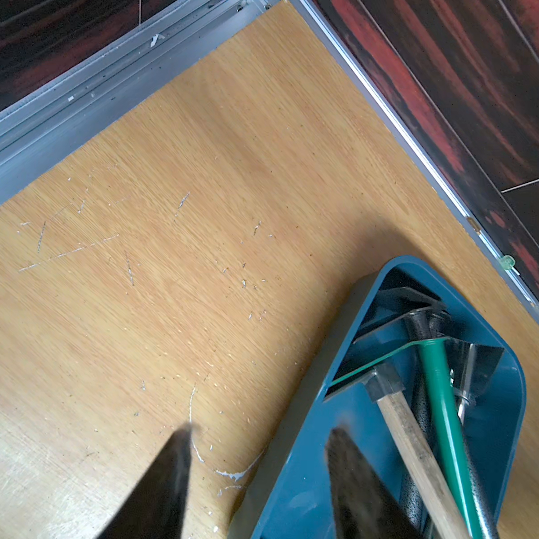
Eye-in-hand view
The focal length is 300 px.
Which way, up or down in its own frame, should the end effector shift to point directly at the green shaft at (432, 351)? You'd move down.
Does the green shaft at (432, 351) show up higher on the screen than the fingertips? Yes.
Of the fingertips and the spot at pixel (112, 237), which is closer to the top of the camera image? The spot at pixel (112, 237) is closer to the top edge than the fingertips.
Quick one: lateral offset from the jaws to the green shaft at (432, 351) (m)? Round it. Close to 0.20 m to the right.
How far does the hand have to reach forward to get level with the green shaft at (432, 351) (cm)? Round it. Approx. 19 cm.
